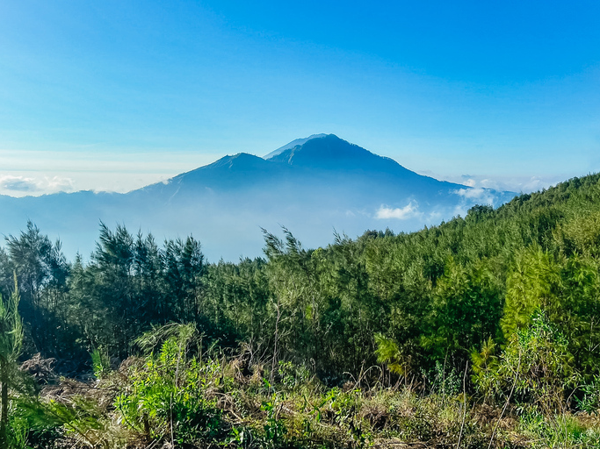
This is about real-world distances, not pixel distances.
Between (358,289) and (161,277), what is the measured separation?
2304cm

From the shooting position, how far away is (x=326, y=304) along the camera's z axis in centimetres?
2018

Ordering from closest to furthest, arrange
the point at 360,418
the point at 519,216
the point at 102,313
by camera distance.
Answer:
the point at 360,418
the point at 102,313
the point at 519,216

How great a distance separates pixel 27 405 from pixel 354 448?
3.27m

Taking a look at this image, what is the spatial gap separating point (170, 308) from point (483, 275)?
2764 cm

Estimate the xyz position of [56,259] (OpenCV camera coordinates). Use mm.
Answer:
(-25893, 3731, 37020)

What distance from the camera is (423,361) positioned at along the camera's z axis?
18096mm

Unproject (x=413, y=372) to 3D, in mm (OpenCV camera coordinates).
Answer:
(5700, 7464, 17652)

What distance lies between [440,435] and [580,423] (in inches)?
281

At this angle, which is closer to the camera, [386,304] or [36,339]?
[386,304]

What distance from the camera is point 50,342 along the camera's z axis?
107 feet

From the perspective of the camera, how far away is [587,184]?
62426 millimetres

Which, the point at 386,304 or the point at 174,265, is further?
the point at 174,265

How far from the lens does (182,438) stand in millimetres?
3799

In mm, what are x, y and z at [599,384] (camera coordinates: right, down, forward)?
(7808, 4189, 9190)

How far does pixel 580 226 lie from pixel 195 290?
34.4 meters

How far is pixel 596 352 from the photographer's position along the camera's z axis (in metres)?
12.9

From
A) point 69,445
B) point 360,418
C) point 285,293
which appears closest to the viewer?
point 69,445

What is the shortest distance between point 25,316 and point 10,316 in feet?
125

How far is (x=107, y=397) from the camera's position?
4503mm

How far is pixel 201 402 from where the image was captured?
4078mm

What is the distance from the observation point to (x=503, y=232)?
3688cm

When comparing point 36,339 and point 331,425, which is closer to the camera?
point 331,425
